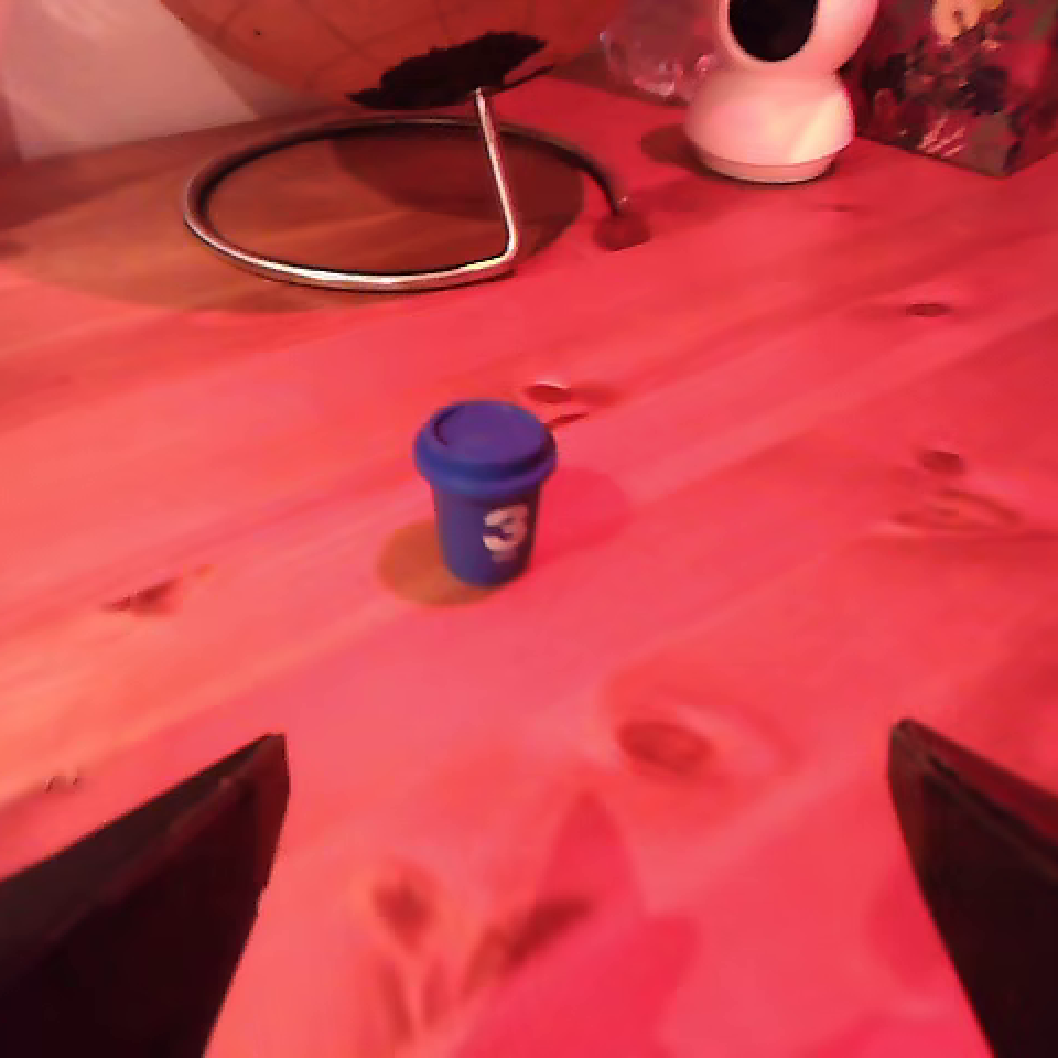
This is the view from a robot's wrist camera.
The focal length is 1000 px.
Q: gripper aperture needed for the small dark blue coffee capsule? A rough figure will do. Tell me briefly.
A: 3 cm wide.
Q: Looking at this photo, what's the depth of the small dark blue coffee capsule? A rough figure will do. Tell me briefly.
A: Somewhere near 24 cm.
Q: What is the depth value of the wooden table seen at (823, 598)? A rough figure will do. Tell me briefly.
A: It's roughly 26 cm from the lens.
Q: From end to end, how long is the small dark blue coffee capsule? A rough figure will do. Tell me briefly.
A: 5 cm.
